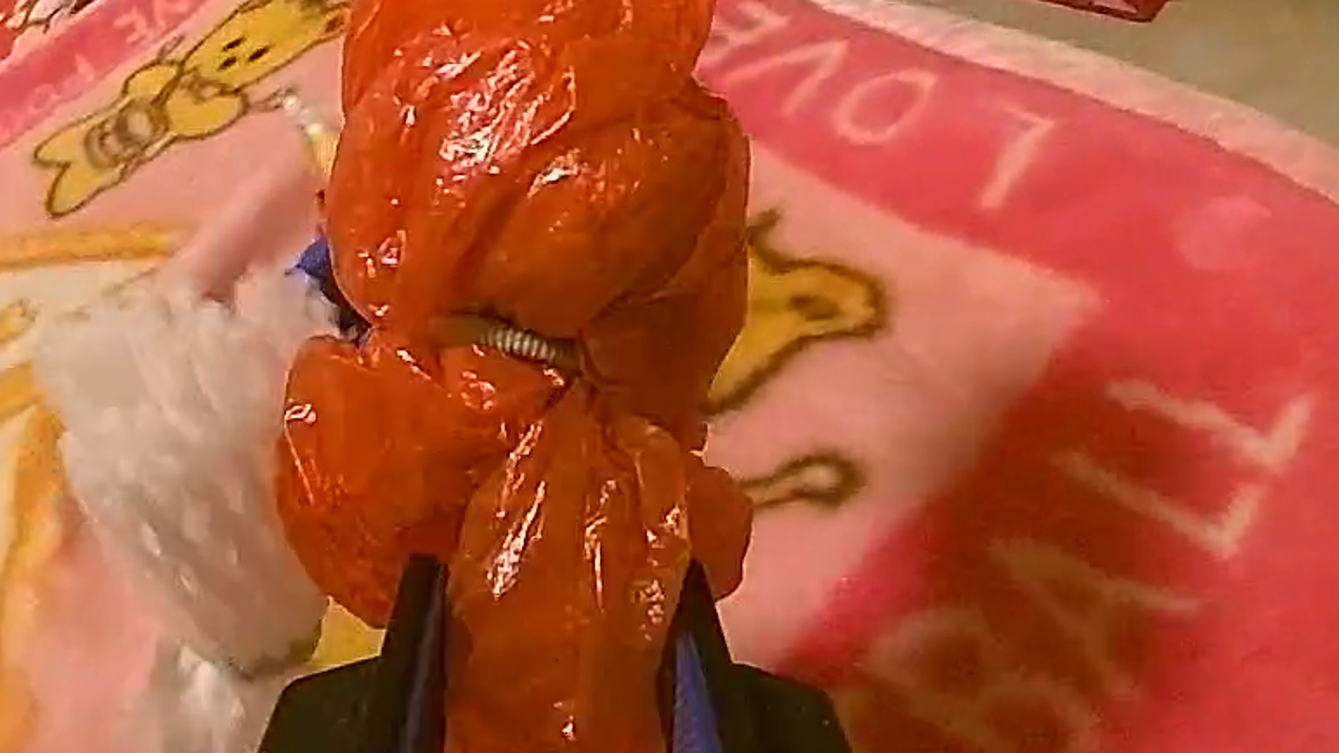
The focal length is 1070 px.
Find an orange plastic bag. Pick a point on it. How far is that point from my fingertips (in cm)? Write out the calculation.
Where the fingertips would meet: at (565, 623), depth ~ 12.9 cm
Orange plastic bag: at (543, 216), depth ~ 11.1 cm
Ahead = object depth - fingertip depth = 11.1 - 12.9 = -1.8 cm
Right of the fingertips ~ -0.2 cm
Down from the fingertips ~ -4.8 cm
Straight-line distance = sqrt(ahead**2 + right**2 + down**2) = sqrt((-1.8)**2 + (-0.2)**2 + (-4.8)**2) = 5.1 cm
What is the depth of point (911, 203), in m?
0.31
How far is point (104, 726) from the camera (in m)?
0.25
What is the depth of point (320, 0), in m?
0.60
